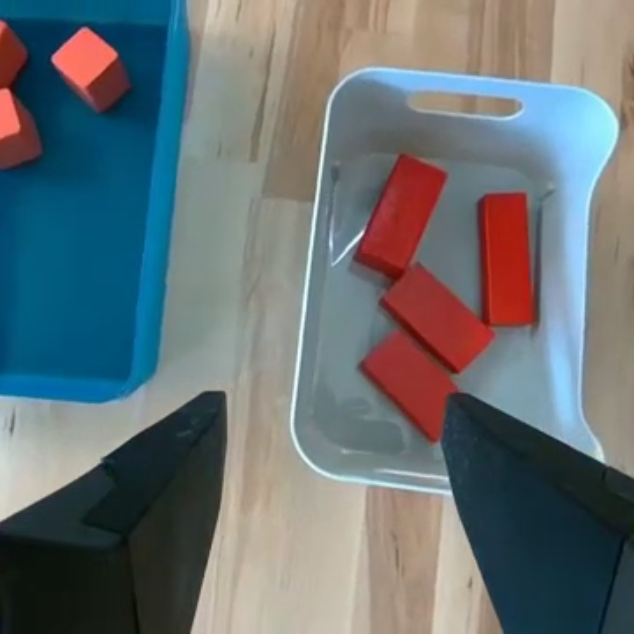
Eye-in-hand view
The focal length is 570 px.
In the camera image, does the red block at pixel <416, 184> fail to be on the gripper's right?
[A] no
[B] yes
Answer:
A
If the gripper moved sideways into the red block at pixel <416, 184>, which side of the gripper, left or right, would lead into the contact, as the camera sees it?
[A] right
[B] left
Answer:
A
